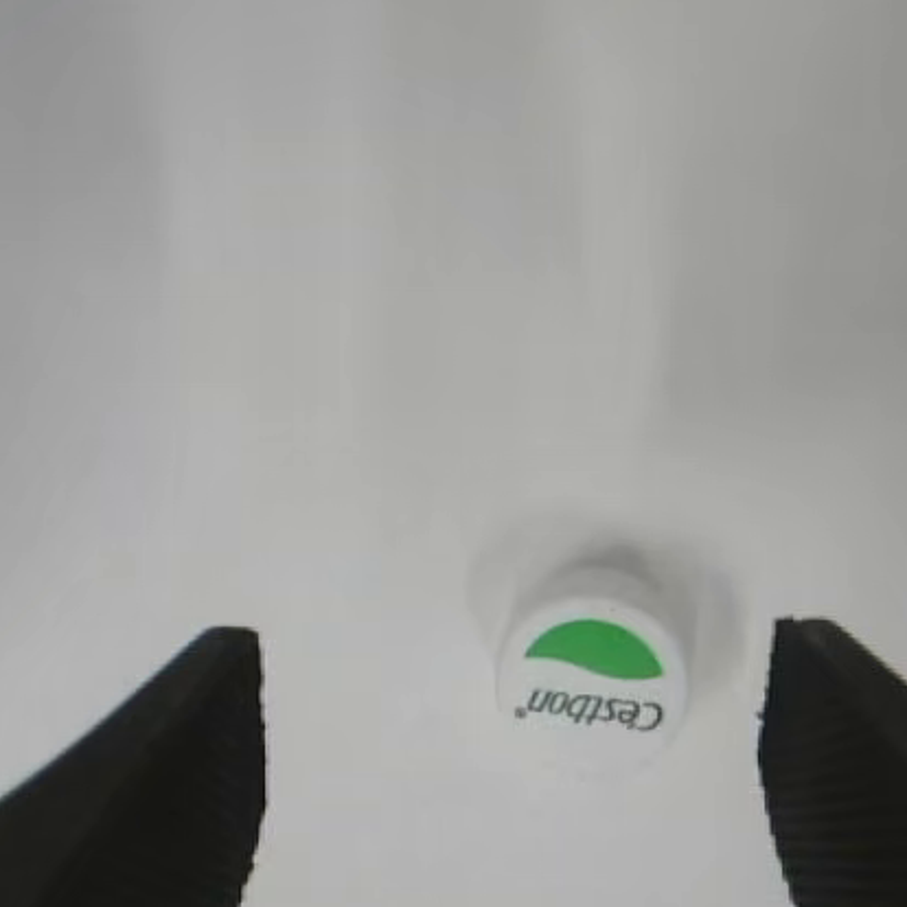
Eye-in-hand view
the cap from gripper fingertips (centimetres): 4.4
